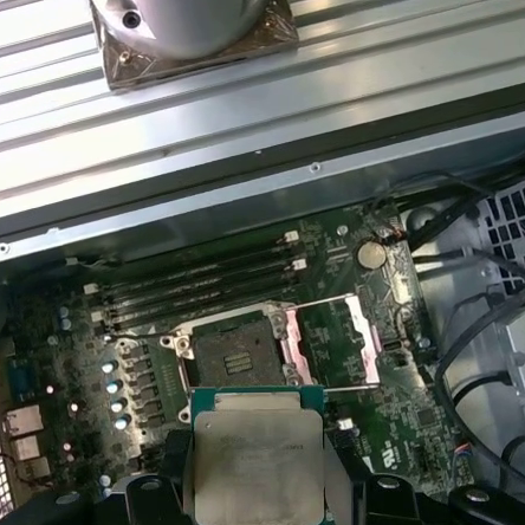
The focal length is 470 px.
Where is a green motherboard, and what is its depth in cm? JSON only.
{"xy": [116, 341], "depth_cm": 34.3}
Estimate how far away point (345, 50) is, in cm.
38.0
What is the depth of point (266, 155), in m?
0.200
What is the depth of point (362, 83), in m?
0.376
